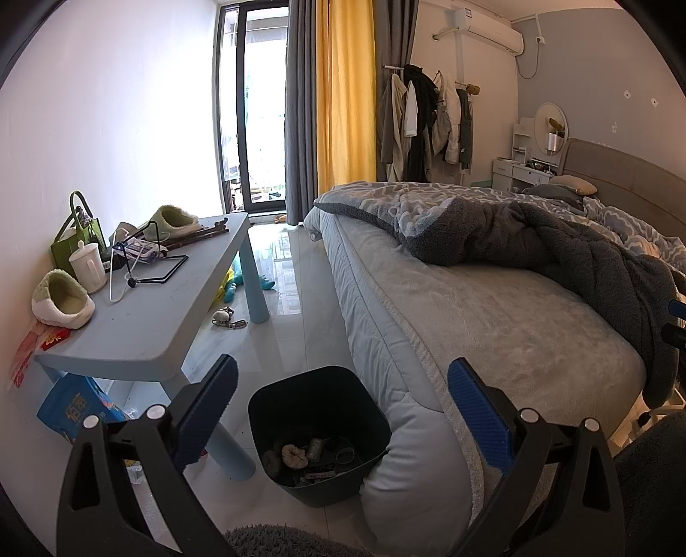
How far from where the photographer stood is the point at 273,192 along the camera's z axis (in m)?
2.310

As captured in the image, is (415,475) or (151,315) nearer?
(415,475)

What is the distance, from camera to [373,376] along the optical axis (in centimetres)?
45.2

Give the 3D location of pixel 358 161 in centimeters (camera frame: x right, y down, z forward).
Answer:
(12.9, -94.6, 186.9)

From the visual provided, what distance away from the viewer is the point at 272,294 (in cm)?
124.7

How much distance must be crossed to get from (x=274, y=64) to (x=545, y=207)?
234.1cm

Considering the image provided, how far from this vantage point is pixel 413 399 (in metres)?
0.317

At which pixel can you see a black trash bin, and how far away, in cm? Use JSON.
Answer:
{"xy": [319, 433], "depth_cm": 60.4}

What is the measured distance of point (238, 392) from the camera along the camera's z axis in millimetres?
758

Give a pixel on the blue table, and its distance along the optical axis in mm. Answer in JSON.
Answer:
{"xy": [142, 325], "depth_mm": 344}

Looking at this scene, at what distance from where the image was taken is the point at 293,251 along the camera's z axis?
5.535 feet

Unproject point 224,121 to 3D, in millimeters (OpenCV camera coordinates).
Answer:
(-1045, -1451, 1841)

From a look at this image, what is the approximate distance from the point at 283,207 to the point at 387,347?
7.209 ft

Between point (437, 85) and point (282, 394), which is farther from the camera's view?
point (437, 85)

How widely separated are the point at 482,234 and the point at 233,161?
225.0cm

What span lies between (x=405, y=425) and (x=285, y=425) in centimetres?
35.3

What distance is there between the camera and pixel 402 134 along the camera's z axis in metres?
1.670

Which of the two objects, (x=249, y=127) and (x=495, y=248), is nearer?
(x=495, y=248)

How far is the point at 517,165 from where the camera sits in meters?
1.855

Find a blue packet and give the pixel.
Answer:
[72, 408]
